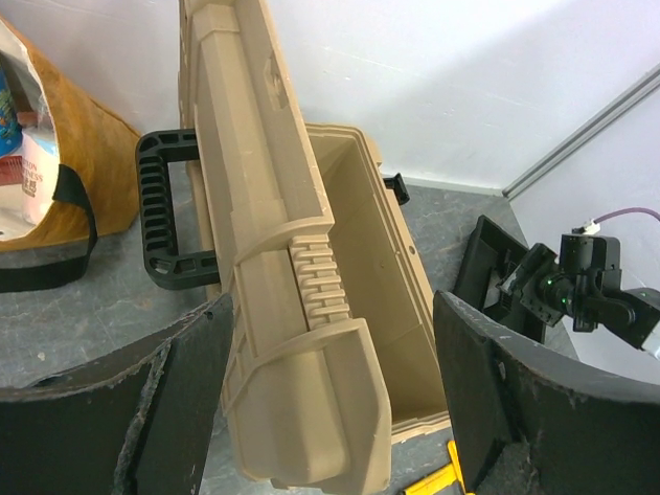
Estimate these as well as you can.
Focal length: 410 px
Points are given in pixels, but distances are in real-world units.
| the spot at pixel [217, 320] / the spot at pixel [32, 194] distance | 478mm |
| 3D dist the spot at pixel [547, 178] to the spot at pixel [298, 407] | 1007mm |
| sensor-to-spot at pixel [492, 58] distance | 680mm |
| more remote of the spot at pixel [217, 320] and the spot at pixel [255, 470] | The spot at pixel [255, 470] |
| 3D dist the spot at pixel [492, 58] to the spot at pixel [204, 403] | 737mm |
